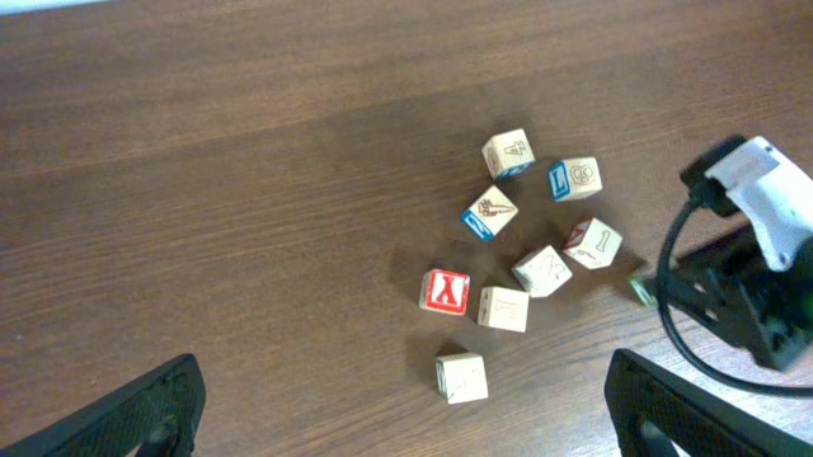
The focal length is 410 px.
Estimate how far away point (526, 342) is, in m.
0.35
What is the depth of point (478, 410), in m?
0.33
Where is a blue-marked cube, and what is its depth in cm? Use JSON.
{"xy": [492, 211], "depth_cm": 33.3}
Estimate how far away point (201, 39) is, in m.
0.36
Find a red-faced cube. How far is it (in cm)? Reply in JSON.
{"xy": [445, 291], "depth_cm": 31.4}
